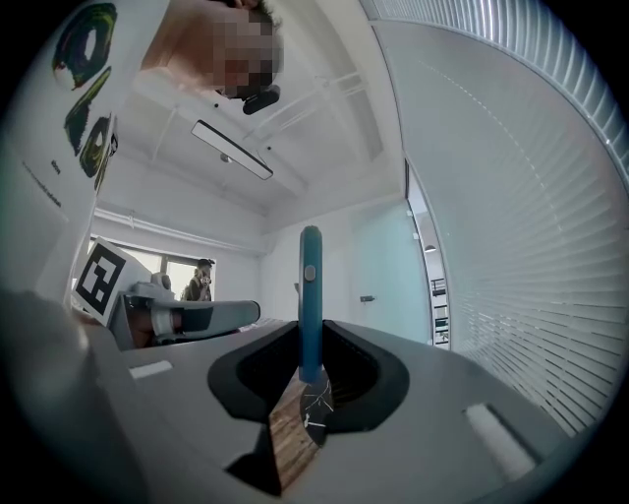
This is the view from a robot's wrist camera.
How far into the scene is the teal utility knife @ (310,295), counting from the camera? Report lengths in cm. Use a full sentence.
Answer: The teal utility knife @ (310,295) sits 9.7 centimetres from the camera.
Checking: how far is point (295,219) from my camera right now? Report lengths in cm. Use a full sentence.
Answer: Point (295,219) sits 311.2 centimetres from the camera.
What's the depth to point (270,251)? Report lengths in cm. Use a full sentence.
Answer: In camera coordinates, point (270,251) has a depth of 326.1 centimetres.
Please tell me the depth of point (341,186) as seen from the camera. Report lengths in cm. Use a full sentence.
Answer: Looking through the camera, point (341,186) is about 276.5 centimetres away.
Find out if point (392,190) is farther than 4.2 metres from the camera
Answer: No.
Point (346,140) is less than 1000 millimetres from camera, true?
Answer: No.
